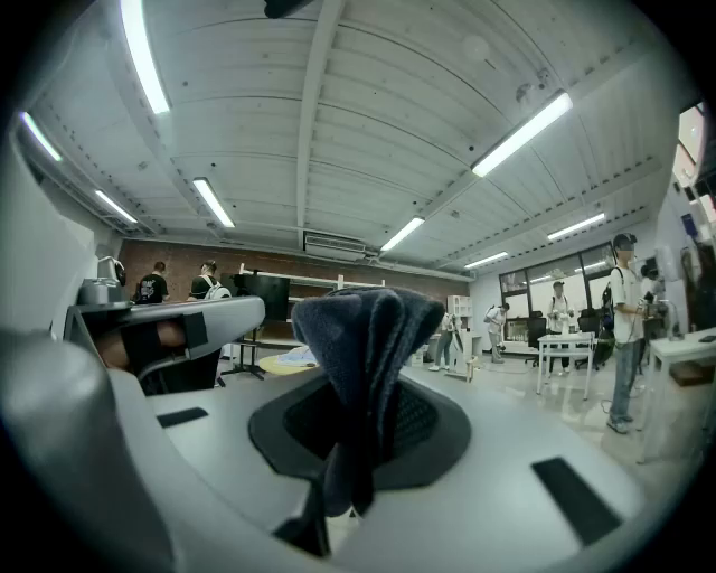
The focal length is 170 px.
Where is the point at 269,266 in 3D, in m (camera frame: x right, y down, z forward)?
(-2.183, -0.336, 3.690)

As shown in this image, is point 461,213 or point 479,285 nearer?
point 461,213

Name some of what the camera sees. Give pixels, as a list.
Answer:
- dark blue fabric cloth [364, 330]

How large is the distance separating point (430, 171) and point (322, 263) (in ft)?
9.99

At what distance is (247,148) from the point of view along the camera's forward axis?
1.49 metres

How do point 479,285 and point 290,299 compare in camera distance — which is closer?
point 290,299

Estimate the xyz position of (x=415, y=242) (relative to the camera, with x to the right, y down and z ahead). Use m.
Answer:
(1.275, -0.914, 3.812)

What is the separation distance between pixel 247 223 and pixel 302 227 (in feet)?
4.04

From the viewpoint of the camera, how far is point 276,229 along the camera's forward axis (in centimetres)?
329.5

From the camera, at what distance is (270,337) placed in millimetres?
3147

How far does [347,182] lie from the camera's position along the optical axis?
7.101ft

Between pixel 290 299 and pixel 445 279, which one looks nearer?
pixel 290 299

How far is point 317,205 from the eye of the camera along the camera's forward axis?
2651 millimetres

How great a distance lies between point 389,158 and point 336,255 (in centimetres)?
255.6

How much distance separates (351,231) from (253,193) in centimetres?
198.8

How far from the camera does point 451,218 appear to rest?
2795 millimetres

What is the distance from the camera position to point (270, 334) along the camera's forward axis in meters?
3.16

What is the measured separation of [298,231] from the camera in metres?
3.15
